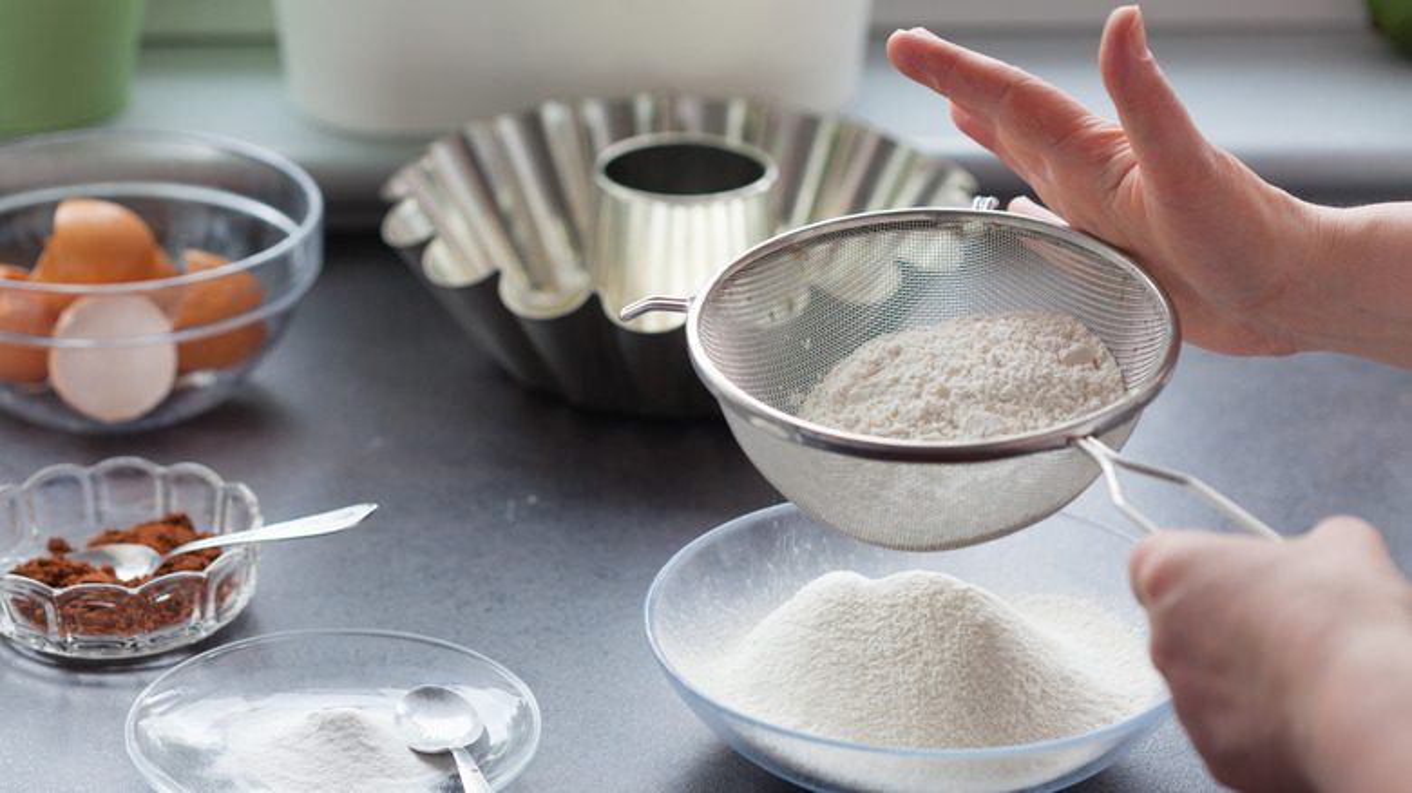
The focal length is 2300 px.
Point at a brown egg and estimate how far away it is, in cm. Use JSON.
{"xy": [100, 247], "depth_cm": 95.2}
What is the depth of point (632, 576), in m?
0.876
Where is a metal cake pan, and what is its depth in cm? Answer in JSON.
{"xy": [540, 229], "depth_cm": 107.1}
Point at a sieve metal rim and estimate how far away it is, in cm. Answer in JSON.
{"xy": [916, 446], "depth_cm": 71.5}
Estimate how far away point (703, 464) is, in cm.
94.7
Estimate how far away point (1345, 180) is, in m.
1.160
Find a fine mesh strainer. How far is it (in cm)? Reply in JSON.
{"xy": [916, 290], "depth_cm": 83.7}
